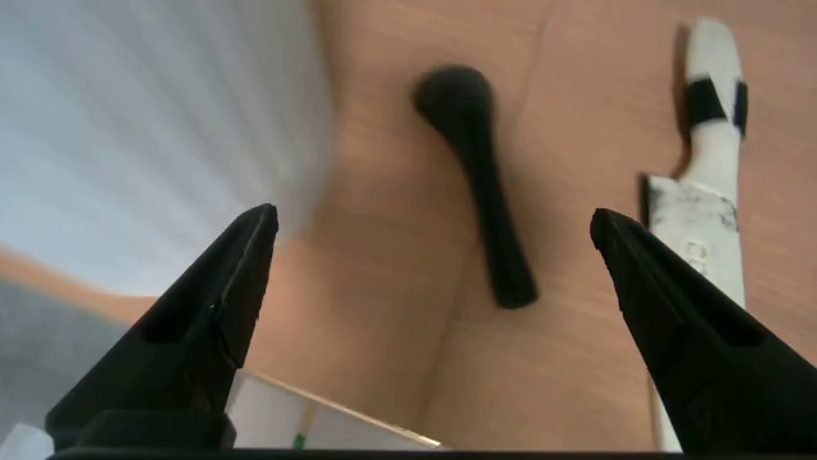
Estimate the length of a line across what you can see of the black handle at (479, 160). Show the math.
Actual span ~ 14.7 cm
Opposite edges: (441, 69), (537, 297)
Span in pixels = sqrt((537 - 441)**2 + (297 - 69)**2) = 247 px
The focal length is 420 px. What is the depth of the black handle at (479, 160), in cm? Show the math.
Distance from the camera = focal length * actual span / span in pixels = 420 * 14.7 / 247 = 25.0 cm
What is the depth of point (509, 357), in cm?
20.9
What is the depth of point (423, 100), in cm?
25.1
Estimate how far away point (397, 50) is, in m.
0.269
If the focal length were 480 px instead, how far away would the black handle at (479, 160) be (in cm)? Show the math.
Distance from the camera = focal length * actual span / span in pixels = 480 * 14.7 / 247 = 28.6 cm
